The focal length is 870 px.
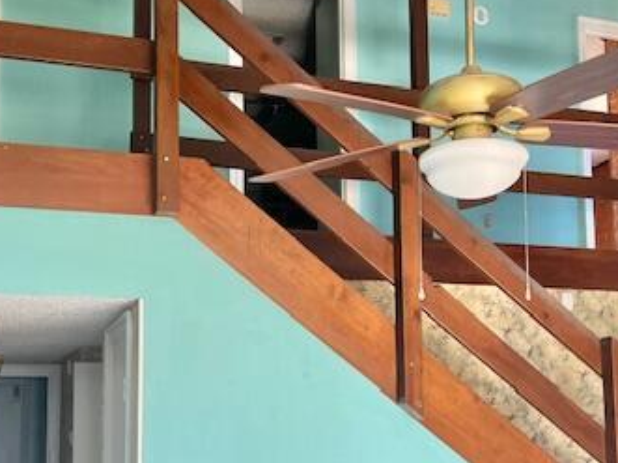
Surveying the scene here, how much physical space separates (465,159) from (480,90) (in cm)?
21

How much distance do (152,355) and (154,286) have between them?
0.87 feet

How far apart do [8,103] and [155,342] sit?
2.75 m

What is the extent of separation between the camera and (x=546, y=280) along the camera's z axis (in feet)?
16.4

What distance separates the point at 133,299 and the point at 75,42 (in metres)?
1.02

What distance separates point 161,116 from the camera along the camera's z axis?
341 cm

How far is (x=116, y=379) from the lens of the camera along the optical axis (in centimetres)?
409

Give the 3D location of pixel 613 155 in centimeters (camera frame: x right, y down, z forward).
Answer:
(288, -71, 840)

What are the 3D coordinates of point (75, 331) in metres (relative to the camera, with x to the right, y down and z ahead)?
(-1.17, 0.50, 4.33)

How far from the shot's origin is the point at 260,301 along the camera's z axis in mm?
3466

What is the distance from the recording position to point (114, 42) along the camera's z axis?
3486mm

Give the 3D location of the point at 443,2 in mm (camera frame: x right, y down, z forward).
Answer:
(953, -1610, 6384)

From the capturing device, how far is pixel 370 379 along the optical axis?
11.7ft

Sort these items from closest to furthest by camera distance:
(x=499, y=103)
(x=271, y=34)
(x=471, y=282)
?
(x=499, y=103), (x=471, y=282), (x=271, y=34)

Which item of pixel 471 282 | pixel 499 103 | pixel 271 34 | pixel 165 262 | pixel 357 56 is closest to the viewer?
pixel 499 103

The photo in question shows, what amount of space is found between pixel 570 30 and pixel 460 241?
354 cm

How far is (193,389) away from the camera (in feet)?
11.0

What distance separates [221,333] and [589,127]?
1543 mm

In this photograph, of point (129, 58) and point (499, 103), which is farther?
point (129, 58)

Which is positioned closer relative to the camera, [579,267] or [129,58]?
[129,58]

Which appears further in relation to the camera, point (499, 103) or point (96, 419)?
point (96, 419)

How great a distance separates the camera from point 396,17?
20.8 feet

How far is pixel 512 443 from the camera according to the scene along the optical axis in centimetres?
367
